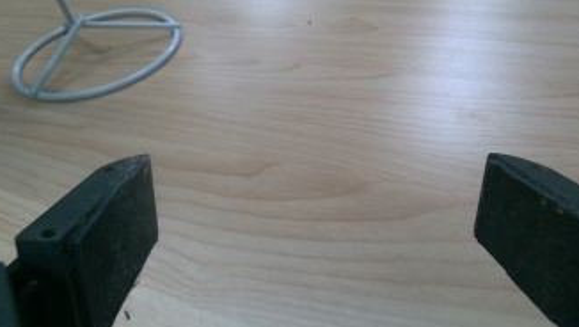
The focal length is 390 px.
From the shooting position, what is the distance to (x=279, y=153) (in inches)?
8.58

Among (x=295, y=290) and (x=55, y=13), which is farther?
(x=55, y=13)

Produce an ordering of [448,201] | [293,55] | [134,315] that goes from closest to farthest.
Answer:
[134,315], [448,201], [293,55]

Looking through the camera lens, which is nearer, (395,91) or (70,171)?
(70,171)

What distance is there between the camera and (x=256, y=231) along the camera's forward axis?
0.184 meters

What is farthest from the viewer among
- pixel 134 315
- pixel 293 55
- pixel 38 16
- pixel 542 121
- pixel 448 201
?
pixel 38 16

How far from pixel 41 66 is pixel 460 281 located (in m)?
0.339

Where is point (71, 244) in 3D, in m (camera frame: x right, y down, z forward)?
(-0.035, 0.013, 0.062)

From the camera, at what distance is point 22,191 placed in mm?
215

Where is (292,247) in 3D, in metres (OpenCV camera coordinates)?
(0.001, 0.038, 0.177)

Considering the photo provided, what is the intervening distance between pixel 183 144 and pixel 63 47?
0.472 ft

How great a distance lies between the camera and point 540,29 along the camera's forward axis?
0.923 feet

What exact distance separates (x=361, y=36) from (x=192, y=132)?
0.497ft

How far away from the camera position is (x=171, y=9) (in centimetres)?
36.2

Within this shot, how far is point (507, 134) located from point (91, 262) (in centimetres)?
21.5

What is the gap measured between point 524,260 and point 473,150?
0.453 feet

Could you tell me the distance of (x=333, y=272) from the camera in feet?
0.548

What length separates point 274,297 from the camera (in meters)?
0.161

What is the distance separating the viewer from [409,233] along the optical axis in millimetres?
177

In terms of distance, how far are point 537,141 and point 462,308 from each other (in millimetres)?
110

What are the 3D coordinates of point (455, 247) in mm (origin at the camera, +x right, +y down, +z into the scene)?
(73, 37, 170)

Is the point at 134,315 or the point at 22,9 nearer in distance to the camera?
the point at 134,315

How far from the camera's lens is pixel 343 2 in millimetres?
339
